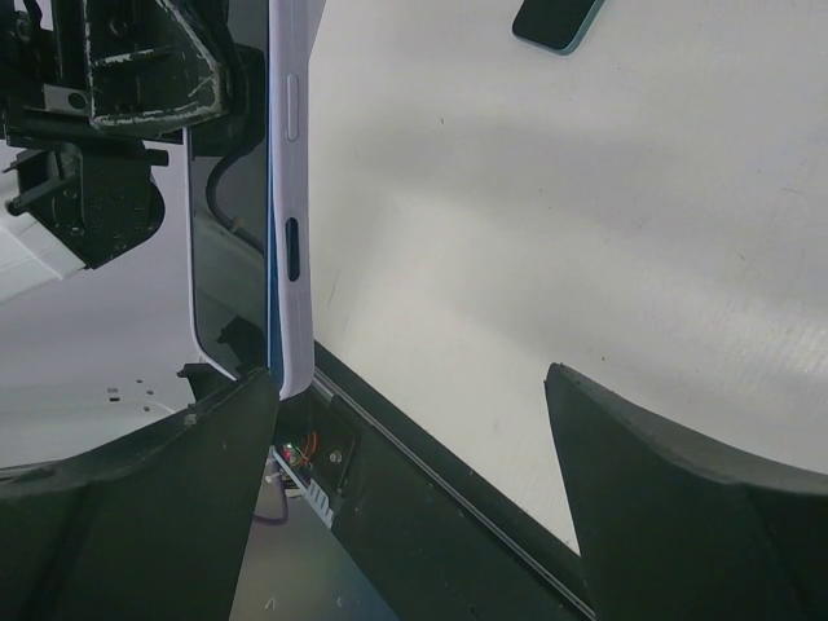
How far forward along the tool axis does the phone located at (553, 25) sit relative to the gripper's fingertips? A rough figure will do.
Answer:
346 mm
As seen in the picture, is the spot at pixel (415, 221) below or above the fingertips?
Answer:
above
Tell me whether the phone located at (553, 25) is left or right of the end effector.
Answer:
right
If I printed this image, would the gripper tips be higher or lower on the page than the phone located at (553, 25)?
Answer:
lower
